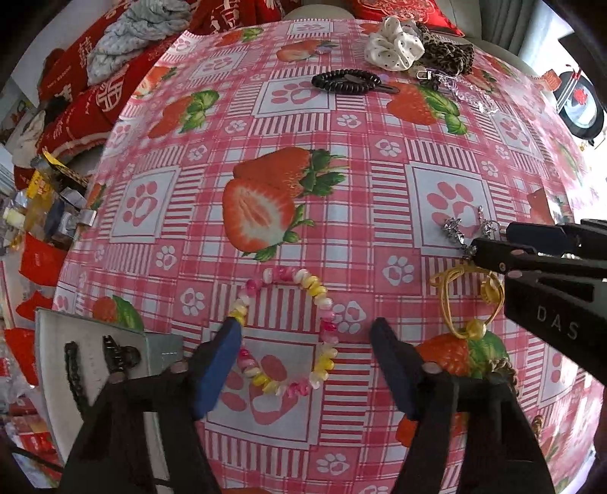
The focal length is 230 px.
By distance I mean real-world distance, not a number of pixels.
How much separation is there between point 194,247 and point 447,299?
16.3 centimetres

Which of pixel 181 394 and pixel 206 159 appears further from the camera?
pixel 206 159

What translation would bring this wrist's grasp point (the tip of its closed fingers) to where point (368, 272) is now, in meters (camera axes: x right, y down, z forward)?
(0.036, -0.027, 0.000)

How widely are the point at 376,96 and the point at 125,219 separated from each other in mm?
259

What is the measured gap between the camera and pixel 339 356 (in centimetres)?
11.9

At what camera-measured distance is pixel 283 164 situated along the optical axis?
6.20 inches

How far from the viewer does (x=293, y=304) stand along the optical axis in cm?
13.0

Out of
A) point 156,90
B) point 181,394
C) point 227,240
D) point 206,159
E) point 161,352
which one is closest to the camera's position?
point 181,394

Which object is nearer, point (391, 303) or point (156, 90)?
point (391, 303)

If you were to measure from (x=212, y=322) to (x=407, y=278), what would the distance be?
12.0cm

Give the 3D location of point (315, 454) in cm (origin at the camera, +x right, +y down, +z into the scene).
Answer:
(0.6, 11.5, 10.3)

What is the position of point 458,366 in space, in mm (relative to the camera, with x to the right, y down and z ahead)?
(93, 64, 109)

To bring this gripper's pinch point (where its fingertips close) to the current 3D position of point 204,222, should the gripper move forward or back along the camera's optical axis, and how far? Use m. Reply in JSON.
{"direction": "forward", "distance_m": 0.020}

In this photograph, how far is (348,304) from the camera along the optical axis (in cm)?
12.7

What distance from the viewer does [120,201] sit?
0.172 m

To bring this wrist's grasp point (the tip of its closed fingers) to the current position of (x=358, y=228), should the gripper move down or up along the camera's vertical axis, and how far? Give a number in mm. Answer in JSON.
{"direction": "up", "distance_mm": 54}

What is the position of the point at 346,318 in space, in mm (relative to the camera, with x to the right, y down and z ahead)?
(22, 32, 125)

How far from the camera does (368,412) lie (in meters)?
0.109

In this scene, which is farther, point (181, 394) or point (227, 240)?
point (227, 240)

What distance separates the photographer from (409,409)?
0.200 ft

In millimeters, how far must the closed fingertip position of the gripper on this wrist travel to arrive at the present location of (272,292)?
25

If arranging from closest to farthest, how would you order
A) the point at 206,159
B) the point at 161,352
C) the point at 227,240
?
the point at 161,352 → the point at 227,240 → the point at 206,159

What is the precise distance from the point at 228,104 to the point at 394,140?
0.163 m

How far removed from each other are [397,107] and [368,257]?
0.490ft

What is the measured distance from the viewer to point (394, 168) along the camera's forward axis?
149mm

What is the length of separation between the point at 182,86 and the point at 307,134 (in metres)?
0.228

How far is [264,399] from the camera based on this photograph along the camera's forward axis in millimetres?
116
